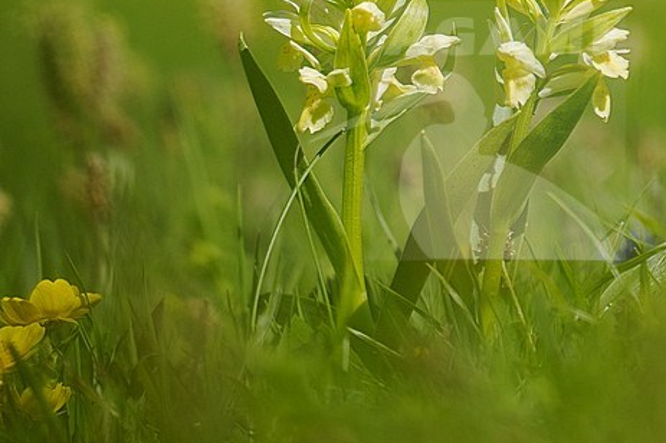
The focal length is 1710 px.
**Tell me the distance between the camera and the individual orchid floret seen at x=320, y=97. [centimetres] Round it. Answer in JSON.**
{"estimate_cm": 41}

**Tell me the distance from the viewpoint to the thin green stem seen at x=501, y=232. [centimetres] Round it. Answer in JSON.**
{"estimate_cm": 42}

**Camera-to-point at x=176, y=49 range, in centimetres? Round it. Answer in JSON.**
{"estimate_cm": 46}

**Estimate depth: the lance-shaped leaf seen at x=295, y=160. [centimetres] Round it. Answer in JSON.**
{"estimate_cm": 42}

**How far is the orchid inflorescence seen at x=361, y=10 away from the lance-shaped leaf seen at x=295, y=160, in centimetres? Round it. Answer in JSON.**
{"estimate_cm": 4}

**What depth would a depth sensor at the camera report for the orchid inflorescence seen at x=361, y=10, in centimetres? Round it. Answer in JSON.**
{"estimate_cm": 40}

**Work out how far the point at x=363, y=355 is from the camera's viewpoint. [centimetres] Round it. Answer in JSON.**
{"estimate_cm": 41}

